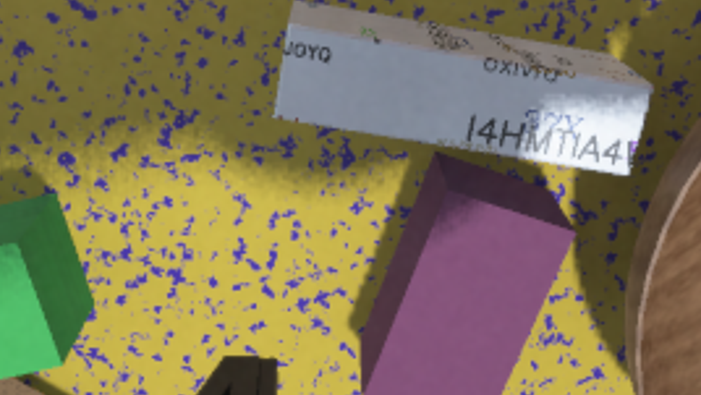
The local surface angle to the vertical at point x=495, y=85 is 90 degrees.
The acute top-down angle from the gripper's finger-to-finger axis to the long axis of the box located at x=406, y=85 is 10 degrees.
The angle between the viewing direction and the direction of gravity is 20 degrees.
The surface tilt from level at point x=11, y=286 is 0 degrees.
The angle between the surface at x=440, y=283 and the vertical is 90 degrees.
